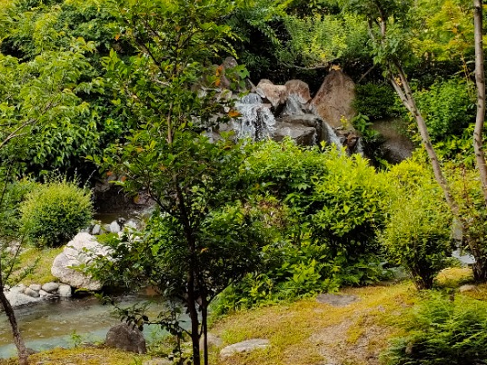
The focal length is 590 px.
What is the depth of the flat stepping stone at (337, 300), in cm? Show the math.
Opposite edges: (316, 300), (358, 301)
Actual span ≈ 39.6 cm
Span in the image = √((358 - 316)² + (301 - 300)²) = 42 px
Distance from the camera = focal length · actual span / span in the image = 590 · 39.6 / 42 = 556.3 cm
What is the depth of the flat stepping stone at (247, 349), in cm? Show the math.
Opposite edges: (219, 353), (269, 341)
Actual span ≈ 39.9 cm
Span in the image = √((269 - 219)² + (353 - 341)²) = 51 px
Distance from the camera = focal length · actual span / span in the image = 590 · 39.9 / 51 = 461.6 cm
